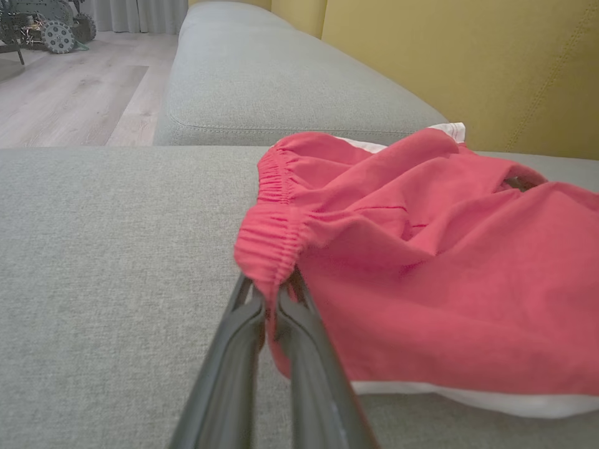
1. I need the actual distance from pixel [201, 327] to pixel [454, 214], not the on-screen one. In inches, please.
6.1 inches
2. Would you say pixel [46, 69] or pixel [321, 140] is farther from the camera?
pixel [46, 69]
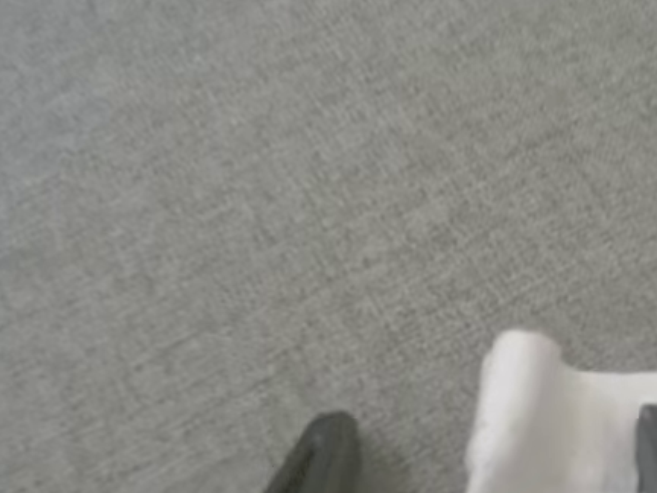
3. I need the actual distance from pixel [2, 286] to pixel [157, 446], not the on-screen one. In inches, please.
1.6 inches
4. Would you say pixel [190, 466] or pixel [2, 286] is farther from the camera?
pixel [2, 286]
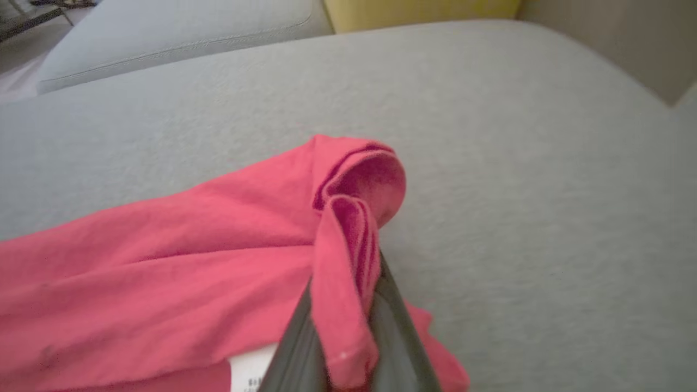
5. I need the actual distance from pixel [643, 160] to pixel [533, 95], not the on-screen one. In inches, please.
3.3 inches
6. Would you say pixel [500, 99] or pixel [643, 160] is farther from the camera?
pixel [500, 99]
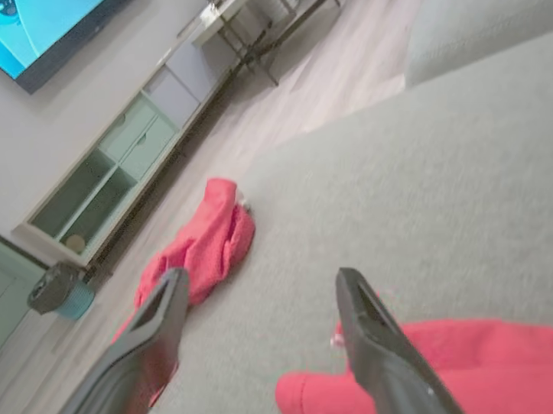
7. I need the actual distance from pixel [129, 382] to pixel [317, 306], not the on-screen one. In inches, please.
8.4 inches
8. Would you say pixel [129, 382] or pixel [47, 131] is farther from the camera?
pixel [47, 131]
